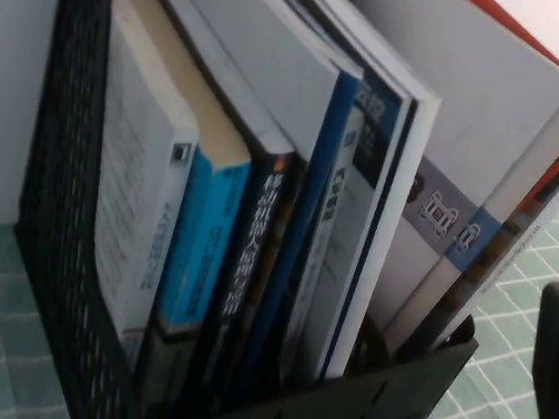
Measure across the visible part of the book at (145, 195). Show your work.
Physical size ≈ 17.1 cm
Endpoints: (134, 367), (155, 47)
Apparent size = √((155 - 134)² + (367 - 47)²) = 321 px
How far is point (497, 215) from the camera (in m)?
0.424
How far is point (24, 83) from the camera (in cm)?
46.1
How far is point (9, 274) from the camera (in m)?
0.491
